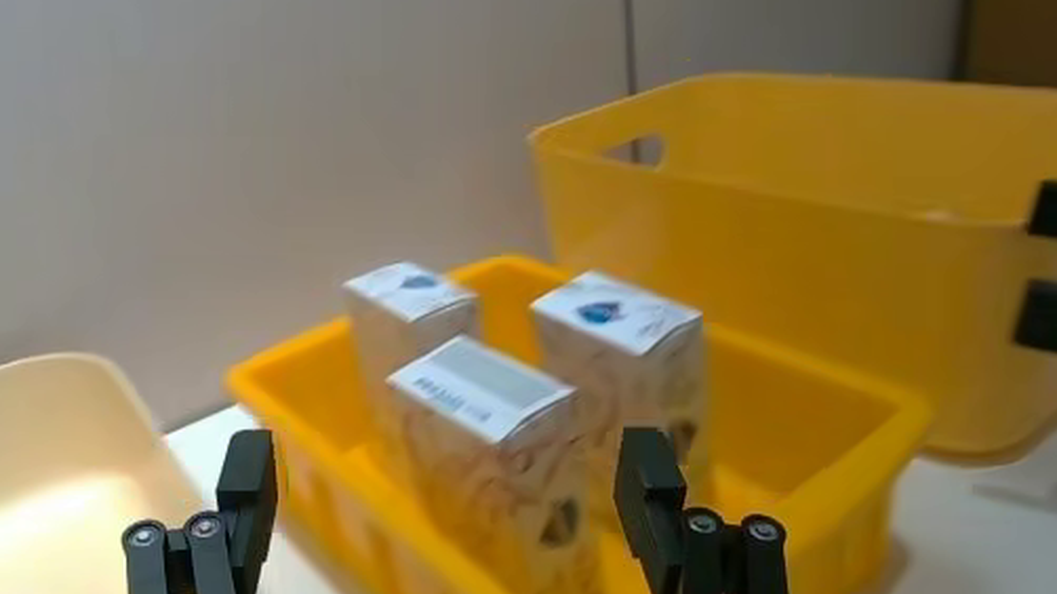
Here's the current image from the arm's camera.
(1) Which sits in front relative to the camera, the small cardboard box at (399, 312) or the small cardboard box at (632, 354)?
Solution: small cardboard box at (632, 354)
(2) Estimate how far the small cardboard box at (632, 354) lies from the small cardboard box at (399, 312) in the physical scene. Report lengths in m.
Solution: 0.099
